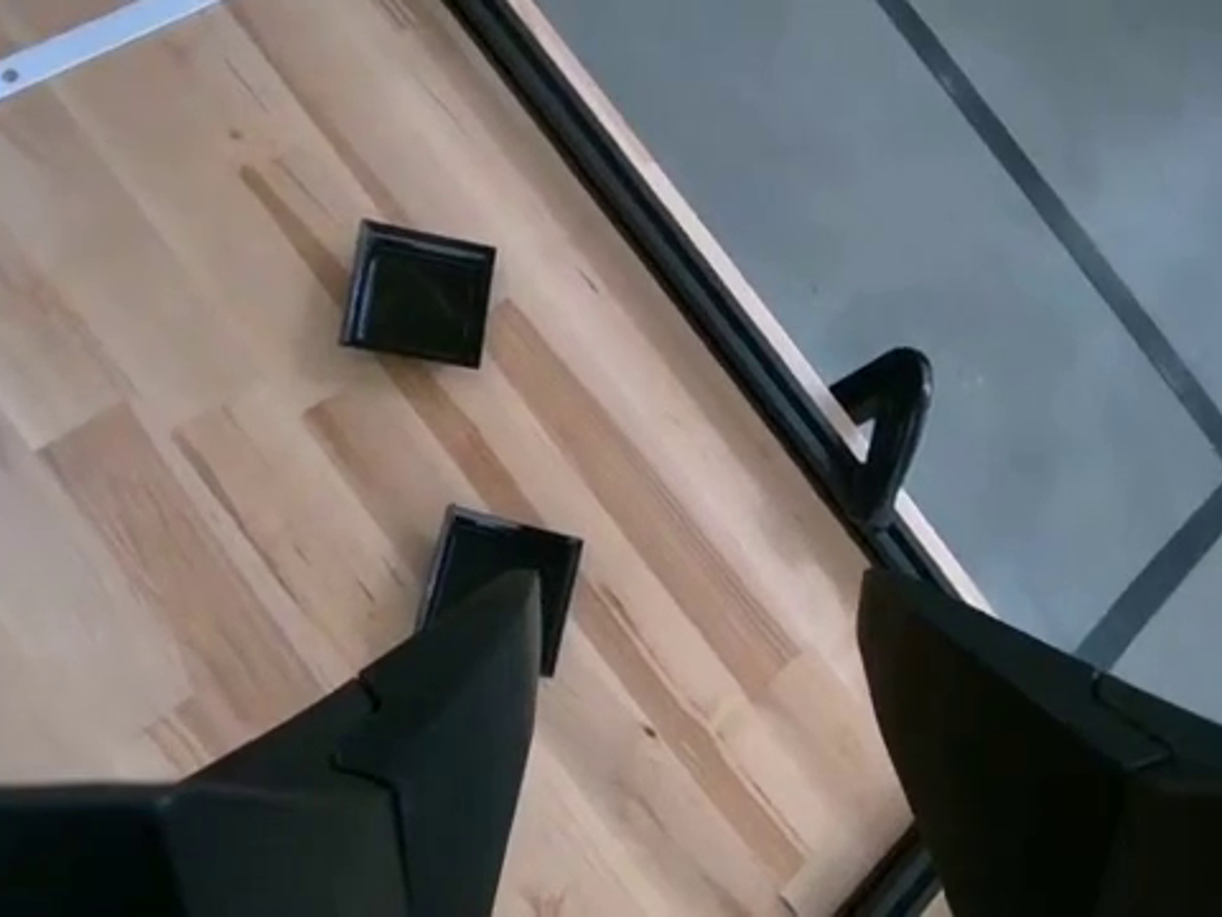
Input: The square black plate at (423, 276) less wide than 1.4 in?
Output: no
